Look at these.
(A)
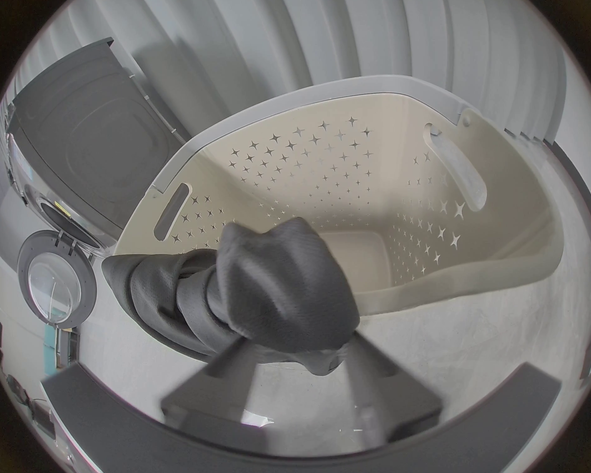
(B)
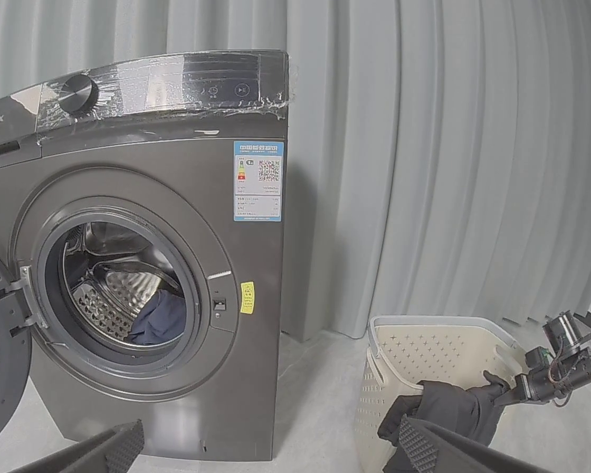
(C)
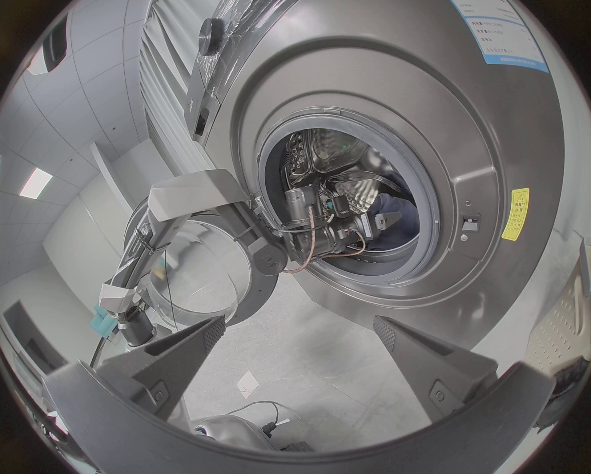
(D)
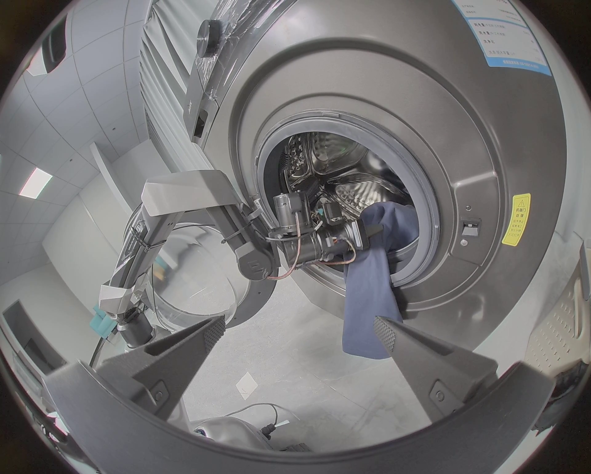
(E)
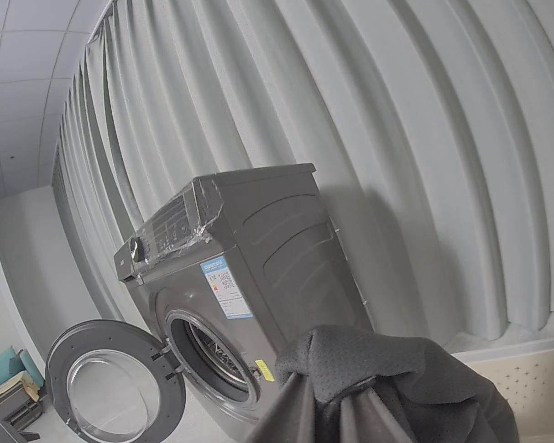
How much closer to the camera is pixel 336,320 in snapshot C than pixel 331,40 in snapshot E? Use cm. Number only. 9.7
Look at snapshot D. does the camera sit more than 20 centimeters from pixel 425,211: no
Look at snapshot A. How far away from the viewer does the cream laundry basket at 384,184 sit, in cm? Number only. 26.5
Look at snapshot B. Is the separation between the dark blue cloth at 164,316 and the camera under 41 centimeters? no
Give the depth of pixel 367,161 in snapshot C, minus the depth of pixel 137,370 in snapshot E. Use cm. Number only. -18.0
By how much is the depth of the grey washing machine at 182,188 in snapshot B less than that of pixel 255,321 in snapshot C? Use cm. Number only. 40.4
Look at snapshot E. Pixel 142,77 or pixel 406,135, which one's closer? pixel 406,135
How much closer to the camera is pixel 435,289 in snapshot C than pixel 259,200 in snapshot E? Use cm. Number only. 27.8
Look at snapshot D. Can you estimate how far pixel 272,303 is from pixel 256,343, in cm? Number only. 22.0
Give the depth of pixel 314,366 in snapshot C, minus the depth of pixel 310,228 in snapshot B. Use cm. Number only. -51.1
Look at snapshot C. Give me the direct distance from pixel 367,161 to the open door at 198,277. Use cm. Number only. 58.9
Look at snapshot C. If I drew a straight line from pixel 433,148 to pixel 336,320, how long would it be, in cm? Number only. 62.9
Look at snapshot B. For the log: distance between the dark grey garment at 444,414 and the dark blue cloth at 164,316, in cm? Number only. 62.1
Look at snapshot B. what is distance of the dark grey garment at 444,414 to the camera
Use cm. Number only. 37.6
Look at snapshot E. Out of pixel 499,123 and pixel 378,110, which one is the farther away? pixel 378,110
